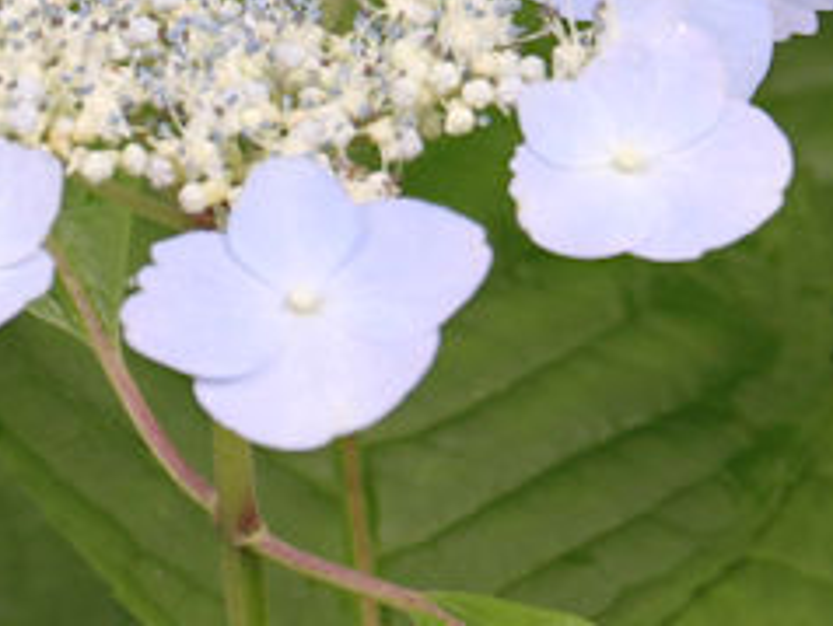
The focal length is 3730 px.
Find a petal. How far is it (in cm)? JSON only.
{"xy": [320, 389], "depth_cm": 26.6}
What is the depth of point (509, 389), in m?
0.351
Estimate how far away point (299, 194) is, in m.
0.273
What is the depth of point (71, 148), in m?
0.286
